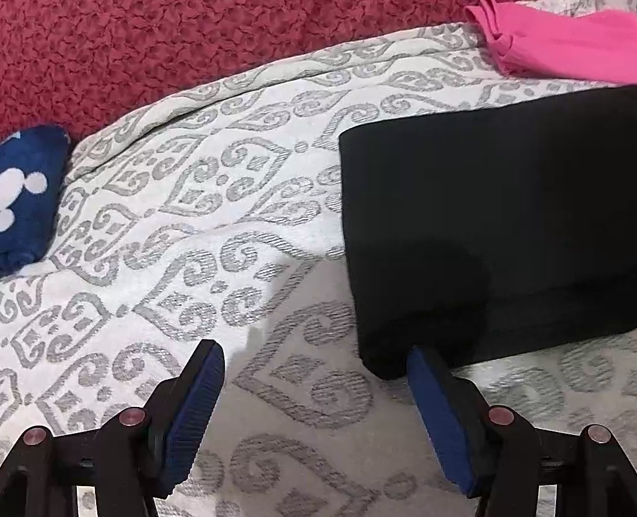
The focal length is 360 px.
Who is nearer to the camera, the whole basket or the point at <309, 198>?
I can't spot any whole basket.

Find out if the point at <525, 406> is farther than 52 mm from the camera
Yes

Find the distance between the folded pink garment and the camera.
283 mm

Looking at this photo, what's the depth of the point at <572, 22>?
303 mm

